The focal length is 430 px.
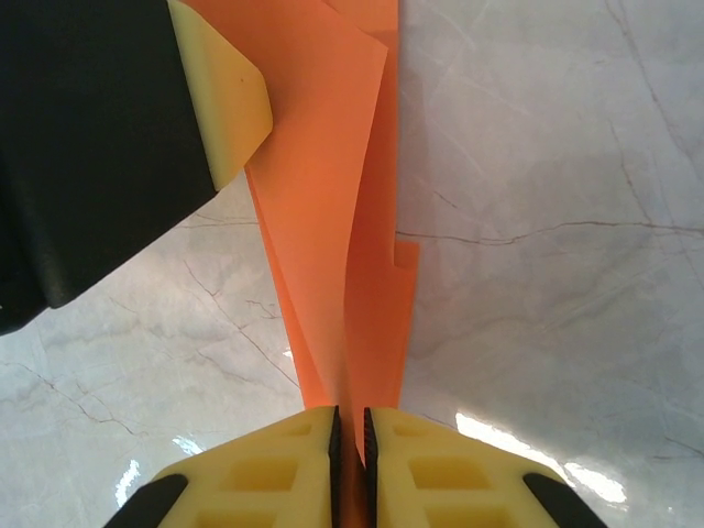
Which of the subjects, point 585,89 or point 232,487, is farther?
point 585,89

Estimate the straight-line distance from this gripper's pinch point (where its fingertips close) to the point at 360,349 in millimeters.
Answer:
26

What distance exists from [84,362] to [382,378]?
0.446 feet

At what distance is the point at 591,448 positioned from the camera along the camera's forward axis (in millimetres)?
99

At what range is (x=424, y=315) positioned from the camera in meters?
0.112

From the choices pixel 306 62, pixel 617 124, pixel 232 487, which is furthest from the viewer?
pixel 306 62

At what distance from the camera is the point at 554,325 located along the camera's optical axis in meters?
0.099

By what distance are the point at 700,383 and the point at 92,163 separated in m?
0.124

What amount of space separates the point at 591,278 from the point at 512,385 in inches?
1.23

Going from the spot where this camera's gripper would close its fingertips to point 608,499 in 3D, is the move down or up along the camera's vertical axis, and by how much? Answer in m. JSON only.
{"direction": "down", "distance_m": 0.019}

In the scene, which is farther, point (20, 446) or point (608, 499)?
point (20, 446)

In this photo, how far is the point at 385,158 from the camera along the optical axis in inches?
4.30

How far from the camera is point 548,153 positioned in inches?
3.73

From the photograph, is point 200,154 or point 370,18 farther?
point 370,18

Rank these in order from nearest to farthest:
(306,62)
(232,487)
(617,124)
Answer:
1. (232,487)
2. (617,124)
3. (306,62)

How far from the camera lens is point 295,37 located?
0.368 ft

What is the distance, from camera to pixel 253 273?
0.134m

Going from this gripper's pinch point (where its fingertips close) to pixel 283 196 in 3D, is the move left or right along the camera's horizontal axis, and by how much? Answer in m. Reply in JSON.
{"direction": "left", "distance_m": 0.019}

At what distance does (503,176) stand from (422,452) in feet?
0.209

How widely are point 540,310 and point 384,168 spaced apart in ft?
0.167

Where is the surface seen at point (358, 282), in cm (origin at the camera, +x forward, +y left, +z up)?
(11.5, -0.3, -0.4)

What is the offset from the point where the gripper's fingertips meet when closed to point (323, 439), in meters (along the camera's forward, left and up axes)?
(-0.019, 0.005, 0.005)

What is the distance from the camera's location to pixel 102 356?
17.3 cm

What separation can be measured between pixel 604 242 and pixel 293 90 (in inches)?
3.30

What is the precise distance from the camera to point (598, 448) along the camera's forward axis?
9.8 centimetres

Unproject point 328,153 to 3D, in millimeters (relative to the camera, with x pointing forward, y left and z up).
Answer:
(115, 5, 30)

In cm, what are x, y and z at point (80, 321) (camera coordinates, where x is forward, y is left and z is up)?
(17.6, 10.9, -2.3)
